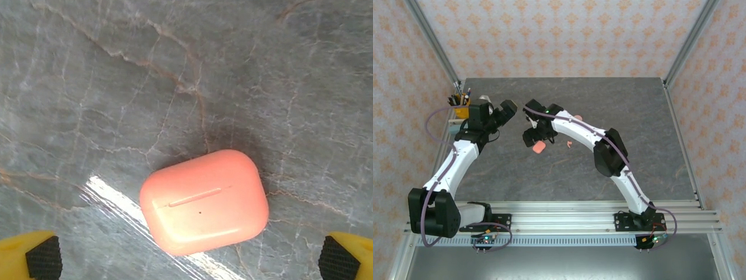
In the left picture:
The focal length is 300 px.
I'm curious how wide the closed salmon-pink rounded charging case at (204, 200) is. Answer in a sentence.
The width across the closed salmon-pink rounded charging case at (204, 200) works out to 5.7 cm.
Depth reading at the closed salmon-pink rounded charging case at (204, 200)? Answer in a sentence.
The camera depth at the closed salmon-pink rounded charging case at (204, 200) is 13.7 cm.
